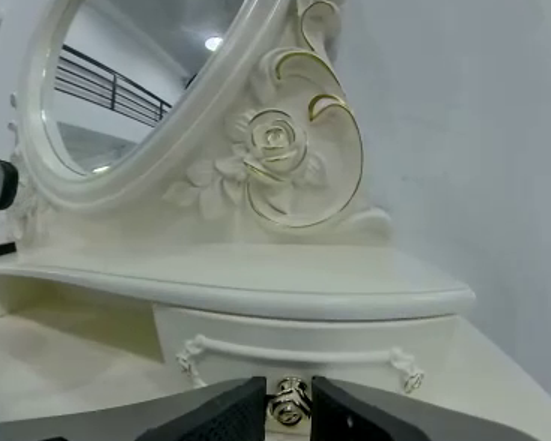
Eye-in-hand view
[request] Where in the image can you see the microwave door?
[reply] microwave door not visible
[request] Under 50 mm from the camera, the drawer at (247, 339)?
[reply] nope
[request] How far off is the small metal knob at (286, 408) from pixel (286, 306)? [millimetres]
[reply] 50 mm
